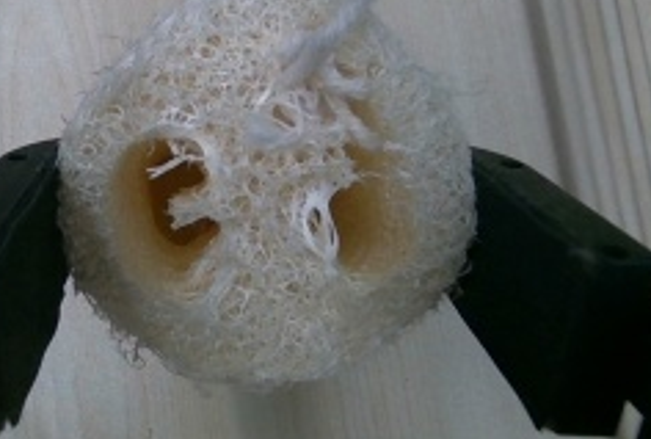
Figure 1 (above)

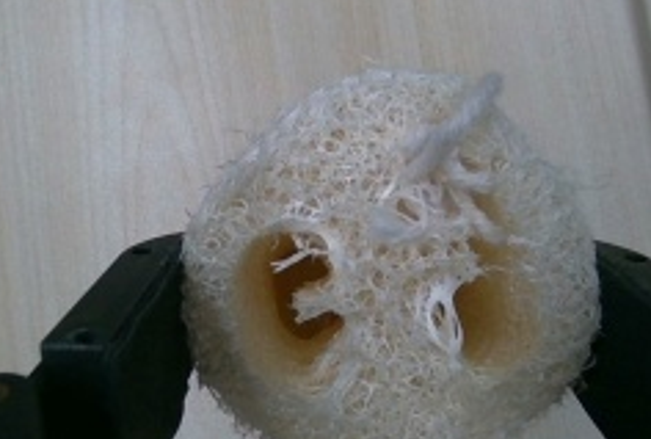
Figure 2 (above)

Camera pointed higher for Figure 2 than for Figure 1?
yes
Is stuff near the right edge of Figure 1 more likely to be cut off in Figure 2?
yes
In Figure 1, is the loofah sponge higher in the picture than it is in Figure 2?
yes
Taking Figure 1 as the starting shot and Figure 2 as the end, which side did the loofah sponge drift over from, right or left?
left
